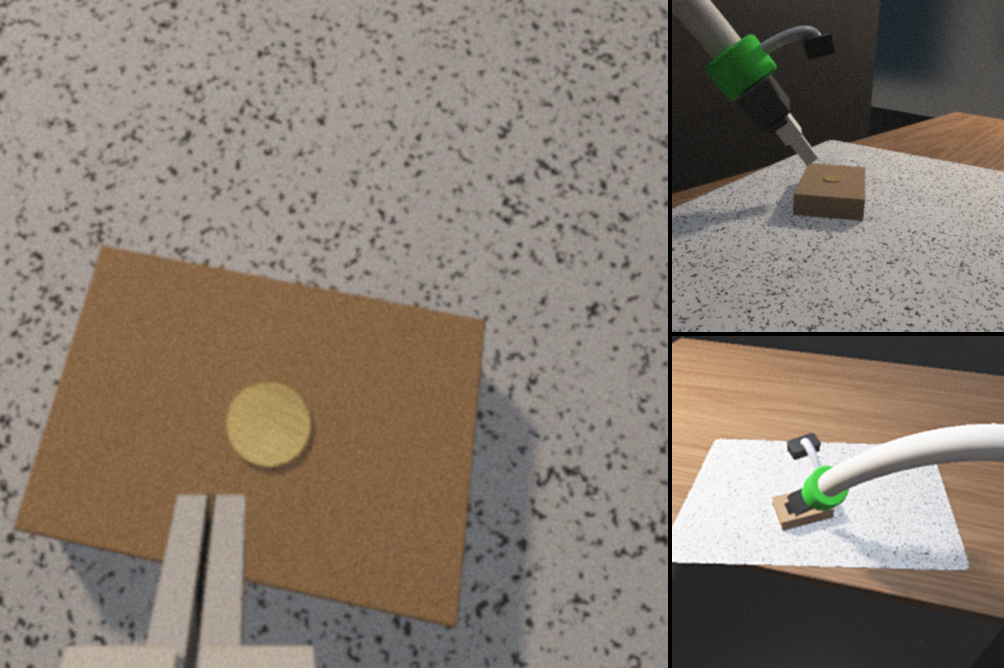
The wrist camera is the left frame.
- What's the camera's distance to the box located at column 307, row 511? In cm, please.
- About 14.5 cm from the camera.
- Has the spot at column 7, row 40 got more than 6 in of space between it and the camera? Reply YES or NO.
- YES
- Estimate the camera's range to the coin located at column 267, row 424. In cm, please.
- Its depth is about 14.9 cm.
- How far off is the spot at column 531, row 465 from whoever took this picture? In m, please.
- The spot at column 531, row 465 sits about 0.188 m away.
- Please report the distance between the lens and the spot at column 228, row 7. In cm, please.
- 22.7 cm, roughly.
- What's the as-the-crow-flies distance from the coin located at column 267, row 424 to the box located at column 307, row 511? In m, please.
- I get 0.025 m.
